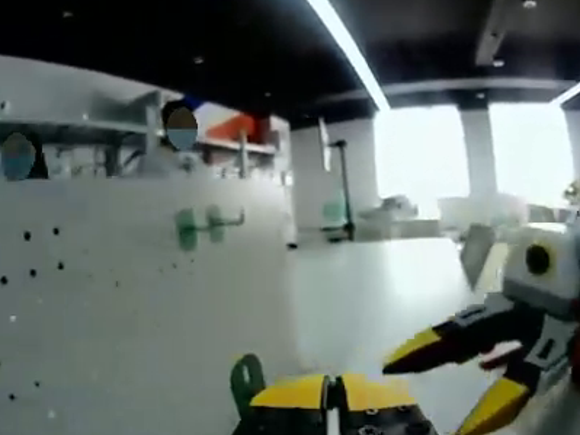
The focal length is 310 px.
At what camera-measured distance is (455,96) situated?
14.678 feet

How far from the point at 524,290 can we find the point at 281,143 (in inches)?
193.28

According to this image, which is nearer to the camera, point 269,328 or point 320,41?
point 269,328

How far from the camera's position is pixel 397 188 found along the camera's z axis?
499.0cm

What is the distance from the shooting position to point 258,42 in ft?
10.358

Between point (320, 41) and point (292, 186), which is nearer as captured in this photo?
point (320, 41)

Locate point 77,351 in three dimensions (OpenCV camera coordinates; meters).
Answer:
(-0.169, 0.100, 0.182)

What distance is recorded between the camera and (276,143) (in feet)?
15.838

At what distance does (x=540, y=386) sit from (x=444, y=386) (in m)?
0.366

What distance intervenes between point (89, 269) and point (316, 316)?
71.8 centimetres

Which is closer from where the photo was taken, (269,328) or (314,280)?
(269,328)

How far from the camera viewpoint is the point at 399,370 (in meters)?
0.178

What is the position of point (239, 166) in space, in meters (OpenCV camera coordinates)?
(-0.645, -0.637, 3.822)

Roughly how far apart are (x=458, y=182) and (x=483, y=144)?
83.3 cm

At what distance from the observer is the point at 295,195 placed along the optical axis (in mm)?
5163

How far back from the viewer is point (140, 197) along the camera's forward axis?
26.4 centimetres

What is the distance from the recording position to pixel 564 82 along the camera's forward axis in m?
3.103
